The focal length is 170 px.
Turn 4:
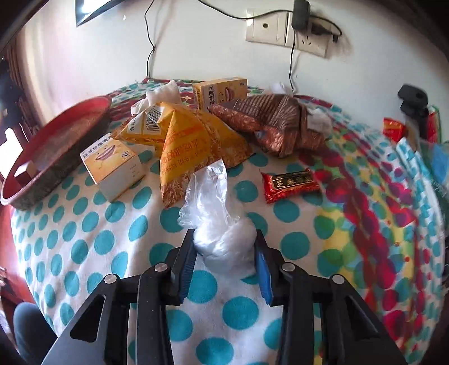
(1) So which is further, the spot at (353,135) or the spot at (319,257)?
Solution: the spot at (353,135)
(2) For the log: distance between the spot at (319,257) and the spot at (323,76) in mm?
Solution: 355 mm
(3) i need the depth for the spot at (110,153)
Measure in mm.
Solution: 150 mm
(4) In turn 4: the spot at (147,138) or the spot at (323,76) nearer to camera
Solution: the spot at (147,138)
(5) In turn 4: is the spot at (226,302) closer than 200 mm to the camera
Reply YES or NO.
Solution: YES
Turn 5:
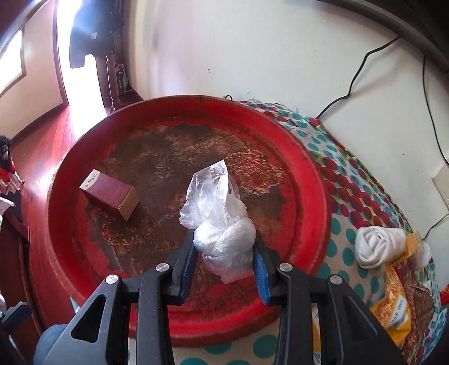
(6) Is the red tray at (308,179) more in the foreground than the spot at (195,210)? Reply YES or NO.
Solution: NO
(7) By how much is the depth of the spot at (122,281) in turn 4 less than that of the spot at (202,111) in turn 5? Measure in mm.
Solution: 206 mm
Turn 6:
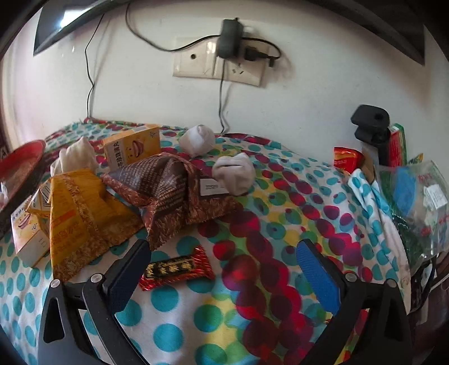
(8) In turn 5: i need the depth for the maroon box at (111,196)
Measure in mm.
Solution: 135 mm
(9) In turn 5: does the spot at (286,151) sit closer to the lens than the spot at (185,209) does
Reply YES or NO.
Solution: NO
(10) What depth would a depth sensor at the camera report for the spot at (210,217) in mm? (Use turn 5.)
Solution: 107 mm
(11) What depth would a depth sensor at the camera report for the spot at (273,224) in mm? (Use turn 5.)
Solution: 176 mm
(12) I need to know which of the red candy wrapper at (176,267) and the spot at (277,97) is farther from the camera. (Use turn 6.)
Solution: the spot at (277,97)
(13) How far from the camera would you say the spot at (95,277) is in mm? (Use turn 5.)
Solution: 111 mm
